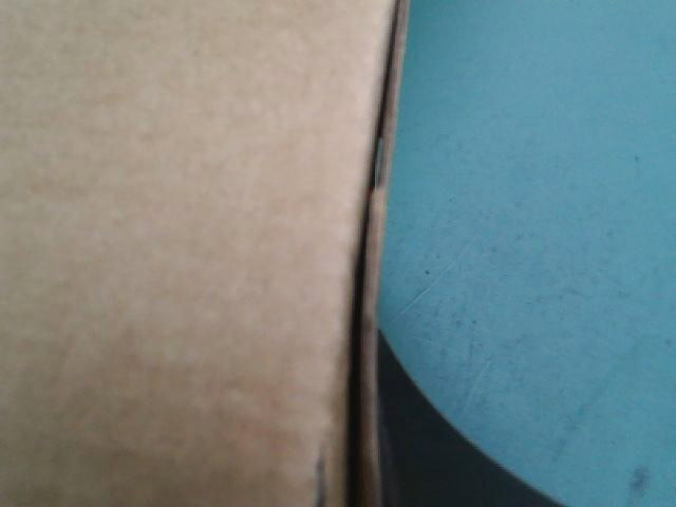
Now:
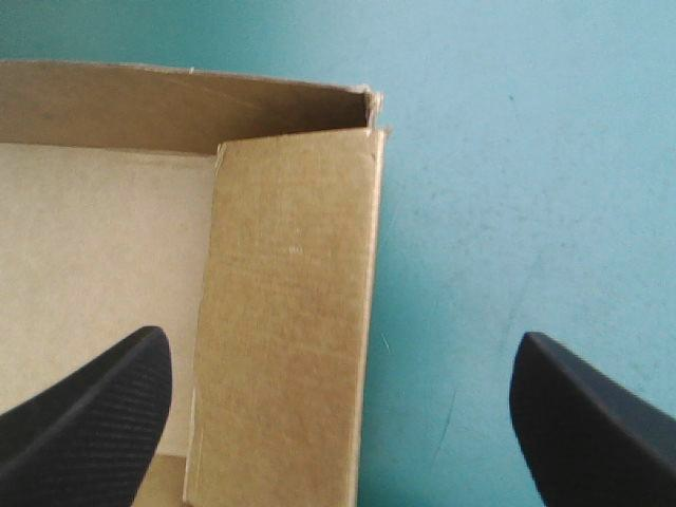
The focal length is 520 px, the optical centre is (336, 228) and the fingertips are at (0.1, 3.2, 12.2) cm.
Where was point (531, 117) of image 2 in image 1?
[656, 185]
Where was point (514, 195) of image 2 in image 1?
[618, 265]
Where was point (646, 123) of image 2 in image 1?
out of view
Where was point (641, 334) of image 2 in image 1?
out of view
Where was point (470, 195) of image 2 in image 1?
[564, 250]
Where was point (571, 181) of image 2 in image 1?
out of view
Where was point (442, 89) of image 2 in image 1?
[558, 129]
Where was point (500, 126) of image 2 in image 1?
[617, 184]
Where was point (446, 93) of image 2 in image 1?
[562, 134]
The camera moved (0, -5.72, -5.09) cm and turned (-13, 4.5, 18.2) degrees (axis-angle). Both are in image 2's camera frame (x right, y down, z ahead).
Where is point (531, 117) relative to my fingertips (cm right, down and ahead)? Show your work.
Same point in image 1: (656, 185)
Lens distortion: small
Without the rotation = (656, 185) rotated by (13, -4.5, -18.2) degrees = (573, -28)
Shift in y = -28 - 117 = -145 px
Pixels from centre = -28 - 228 = -256 px
Depth = (focal length * move down - pixels from centre * move ahead) / shift = (520 * (-5.72) - (-256) * (-5.09)) / (-145) = (-2974.4 - 1303.04) / (-145) = -4277.44 / (-145) = 29.5 cm
Right of the camera = (x - centre x) * depth / focal length = (531 - 336) * 29.5 / 520 = 11.1 cm
Down from the camera = (y - centre y) * depth / focal length = (117 - 228) * 29.5 / 520 = -6.3 cm
Offset = (right, down, depth) - fingertips = (11.1, -6.3, 29.5) - (0.1, 3.2, 12.2) = (11.0, -9.5, 17.3) cm
Between the fingers? no
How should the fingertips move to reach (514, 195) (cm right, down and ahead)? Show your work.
Same point in image 1: (618, 265)
Lens distortion: small
Without the rotation = (618, 265) rotated by (13, -4.5, -18.2) degrees = (554, 66)
Shift in y = 66 - 195 = -129 px
Pixels from centre = 66 - 228 = -162 px
Depth = (focal length * move down - pixels from centre * move ahead) / shift = (520 * (-5.72) - (-162) * (-5.09)) / (-129) = (-2974.4 - 824.58) / (-129) = -3798.98 / (-129) = 29.4 cm
Right of the camera = (x - centre x) * depth / focal length = (514 - 336) * 29.4 / 520 = 10.1 cm
Down from the camera = (y - centre y) * depth / focal length = (195 - 228) * 29.4 / 520 = -1.9 cm
Offset = (right, down, depth) - fingertips = (10.1, -1.9, 29.4) - (0.1, 3.2, 12.2) = (10.0, -5.1, 17.2) cm
Between the fingers? no
